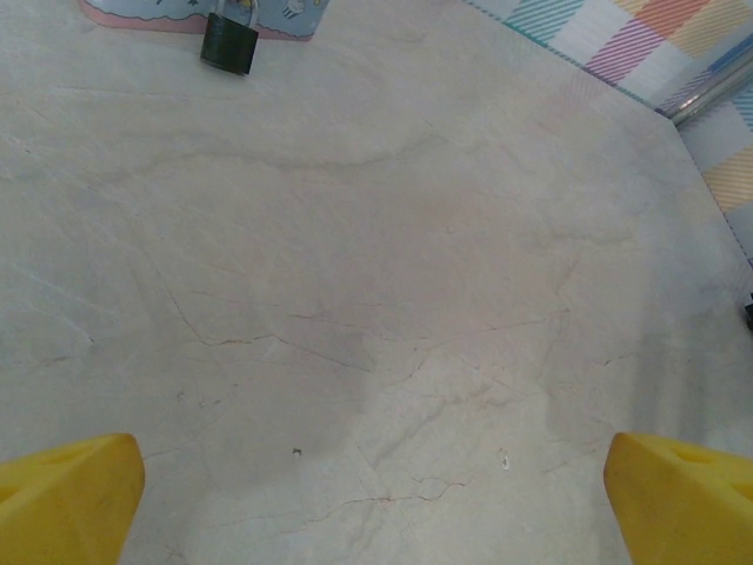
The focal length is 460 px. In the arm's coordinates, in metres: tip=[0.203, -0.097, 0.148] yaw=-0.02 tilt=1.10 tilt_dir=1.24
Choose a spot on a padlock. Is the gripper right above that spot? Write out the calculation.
Padlock: at (231, 42)
Going straight down, the gripper lands at: (207, 519)
Gap right in the picture: about -0.040 m, after correcting for the viewing angle (in raw pixels, the point is right of the landing spot)
Gap up in the picture: about 0.272 m
Picture right, in the arm's axes = (cos(yaw), sin(yaw)) = (cos(-0.02), sin(-0.02)) = (1.000, -0.020)
Picture up, in the arm's axes = (-sin(yaw), cos(yaw)) = (0.020, 1.000)
Move = gap right * picture right + gap up * picture up = -0.040 * (1.000, -0.020) + 0.272 * (0.020, 1.000) = (-0.035, 0.273) m
Target = tip + move = (0.203, -0.097) + (-0.035, 0.273) = (0.168, 0.176) m
Length of the move = sqrt((-0.035)^2 + 0.273^2) = 0.275 m
Lined up (within 0.02 m)? 0.275 >= 0.02, so no
